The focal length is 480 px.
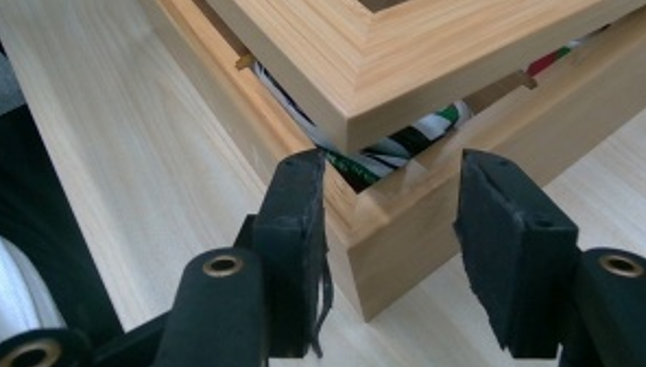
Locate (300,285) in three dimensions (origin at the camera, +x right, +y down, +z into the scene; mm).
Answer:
(-3, 15, 73)

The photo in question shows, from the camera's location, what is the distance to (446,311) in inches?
7.40

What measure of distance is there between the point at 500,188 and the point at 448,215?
7.4cm

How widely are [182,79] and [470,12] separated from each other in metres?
0.21

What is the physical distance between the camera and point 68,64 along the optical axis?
295 mm

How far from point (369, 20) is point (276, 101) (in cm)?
6.9

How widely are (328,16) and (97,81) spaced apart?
235 mm

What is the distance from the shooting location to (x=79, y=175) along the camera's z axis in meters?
0.25

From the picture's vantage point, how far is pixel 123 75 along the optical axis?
0.930 ft

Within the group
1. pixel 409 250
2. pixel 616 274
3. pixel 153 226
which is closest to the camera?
pixel 616 274

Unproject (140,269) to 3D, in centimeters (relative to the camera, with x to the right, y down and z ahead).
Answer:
(-8.0, 3.8, 21.7)

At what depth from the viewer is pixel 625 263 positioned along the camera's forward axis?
0.07m

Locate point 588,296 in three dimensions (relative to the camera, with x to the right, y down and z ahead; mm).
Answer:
(38, 16, 66)

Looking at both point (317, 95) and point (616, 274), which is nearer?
point (616, 274)

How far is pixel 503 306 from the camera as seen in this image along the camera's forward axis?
8.1 cm

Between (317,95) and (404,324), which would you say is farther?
(404,324)

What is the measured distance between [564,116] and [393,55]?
0.09 meters

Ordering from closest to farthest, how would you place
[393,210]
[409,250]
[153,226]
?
[393,210], [409,250], [153,226]

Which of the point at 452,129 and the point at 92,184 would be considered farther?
the point at 92,184

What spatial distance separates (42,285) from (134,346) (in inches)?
8.34

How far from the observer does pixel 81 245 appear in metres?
0.29

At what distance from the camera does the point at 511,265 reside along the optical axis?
0.08m

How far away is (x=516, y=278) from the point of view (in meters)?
0.08
